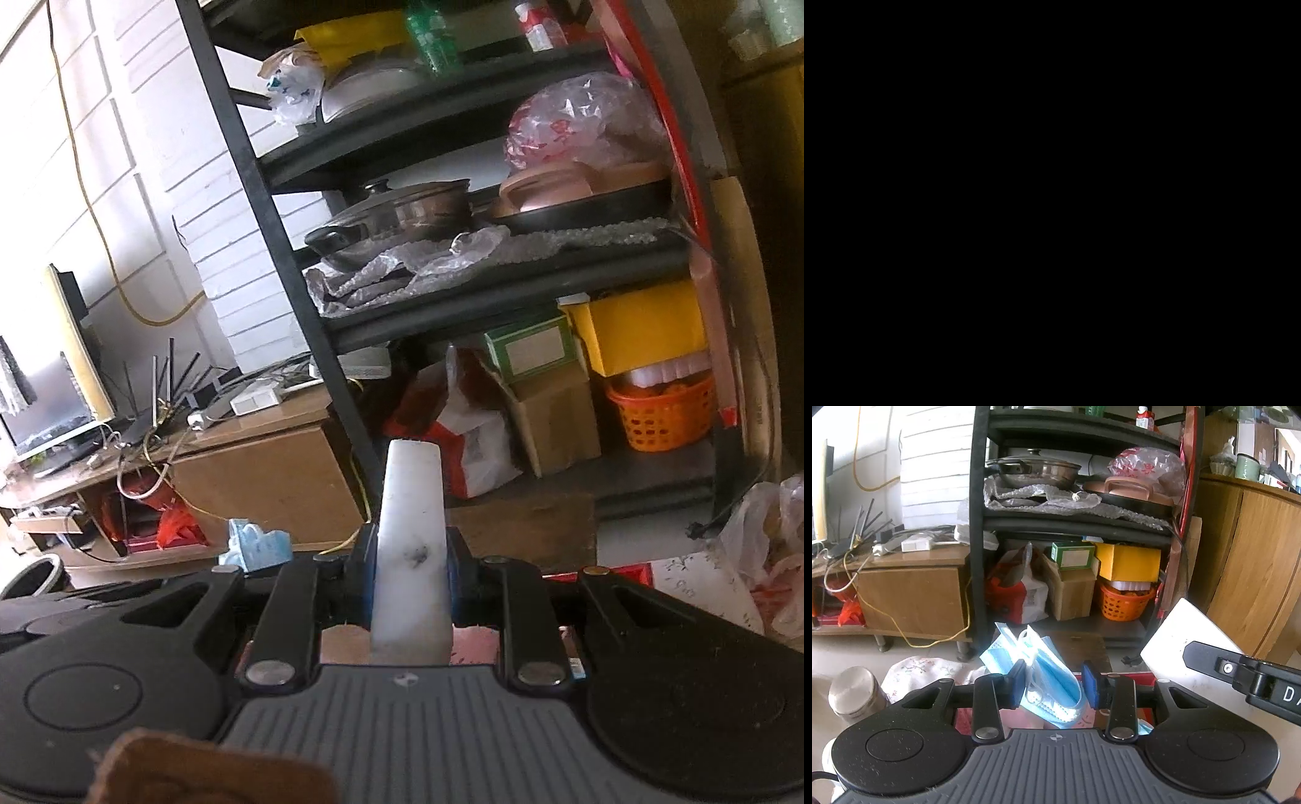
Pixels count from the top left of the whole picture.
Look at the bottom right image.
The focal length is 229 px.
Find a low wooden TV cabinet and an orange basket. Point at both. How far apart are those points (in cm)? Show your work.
Low wooden TV cabinet: pixel (910, 589), depth ~ 57.2 cm
Orange basket: pixel (1124, 601), depth ~ 76.7 cm
Difference in the image plane ~ 66.5 cm
Depth difference = 76.7 - 57.2 = 19.5 cm
Straight-line distance = sqrt(difference in the image plane**2 + depth difference**2) = sqrt(66.5**2 + 19.5**2) = 69.3 cm
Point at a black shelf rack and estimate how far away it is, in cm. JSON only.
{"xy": [979, 528], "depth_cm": 50.3}
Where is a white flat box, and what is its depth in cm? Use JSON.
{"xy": [1176, 648], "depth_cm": 14.3}
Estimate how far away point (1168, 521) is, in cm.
53.4
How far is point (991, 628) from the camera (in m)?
0.692
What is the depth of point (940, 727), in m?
0.058
